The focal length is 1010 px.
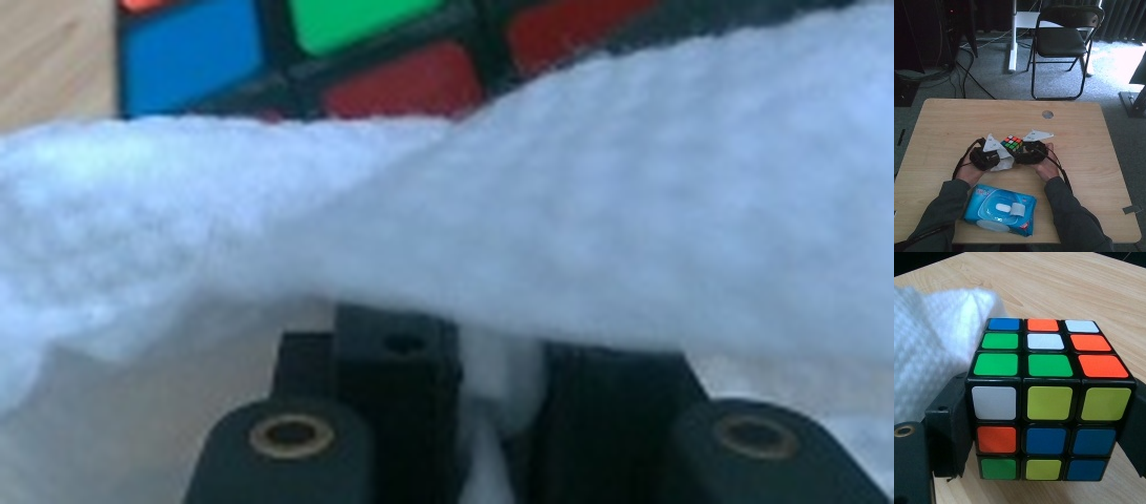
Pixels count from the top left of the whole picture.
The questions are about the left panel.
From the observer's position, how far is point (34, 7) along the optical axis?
24.0 cm

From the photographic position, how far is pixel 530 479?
0.280ft

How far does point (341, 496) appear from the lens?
67mm

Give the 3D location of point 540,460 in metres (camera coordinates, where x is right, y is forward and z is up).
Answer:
(0.007, 0.083, -0.017)

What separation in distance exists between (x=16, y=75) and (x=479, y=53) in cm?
17.1

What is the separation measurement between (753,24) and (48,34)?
0.196m

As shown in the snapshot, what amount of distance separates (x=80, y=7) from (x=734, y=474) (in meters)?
0.215

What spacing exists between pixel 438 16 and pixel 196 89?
24mm

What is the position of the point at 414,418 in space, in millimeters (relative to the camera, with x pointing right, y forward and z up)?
(-3, 80, -13)

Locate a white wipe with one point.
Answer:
[549,215]

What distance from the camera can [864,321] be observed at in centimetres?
7.5

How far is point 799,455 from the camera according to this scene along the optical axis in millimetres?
71

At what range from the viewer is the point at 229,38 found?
0.098 m

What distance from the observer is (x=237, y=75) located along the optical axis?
3.73 inches

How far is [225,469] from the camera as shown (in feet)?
0.227
